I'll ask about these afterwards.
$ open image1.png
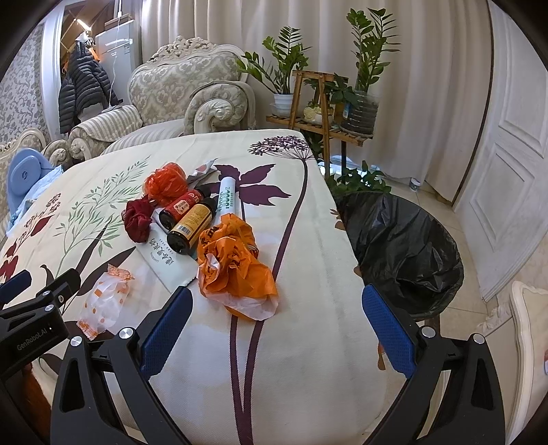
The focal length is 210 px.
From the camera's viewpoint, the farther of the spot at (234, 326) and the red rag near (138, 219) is the red rag near (138, 219).
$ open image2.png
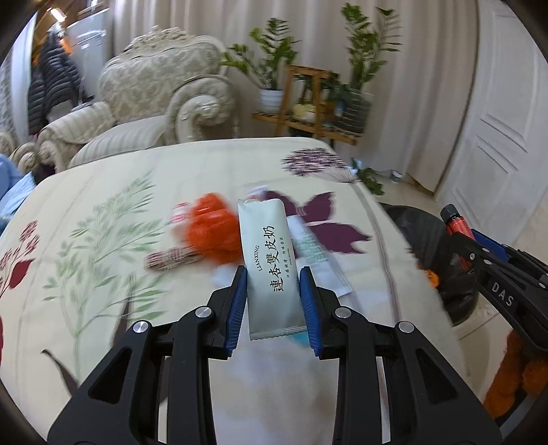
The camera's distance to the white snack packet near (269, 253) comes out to 0.121 metres.
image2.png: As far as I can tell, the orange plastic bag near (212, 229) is 0.162 metres from the camera.
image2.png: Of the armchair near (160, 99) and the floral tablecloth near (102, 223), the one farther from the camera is the armchair.
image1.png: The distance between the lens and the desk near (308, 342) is 0.125 metres.
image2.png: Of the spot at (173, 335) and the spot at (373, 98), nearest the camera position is the spot at (173, 335).
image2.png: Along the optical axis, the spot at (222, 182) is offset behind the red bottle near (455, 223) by 0.135 metres.
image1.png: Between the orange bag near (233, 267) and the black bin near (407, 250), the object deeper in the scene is the black bin.
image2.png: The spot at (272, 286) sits 0.112 metres from the camera.
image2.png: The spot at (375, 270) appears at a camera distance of 0.181 metres.
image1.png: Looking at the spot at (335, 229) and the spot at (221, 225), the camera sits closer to the spot at (221, 225).
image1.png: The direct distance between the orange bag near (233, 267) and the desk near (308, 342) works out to 0.071 metres.
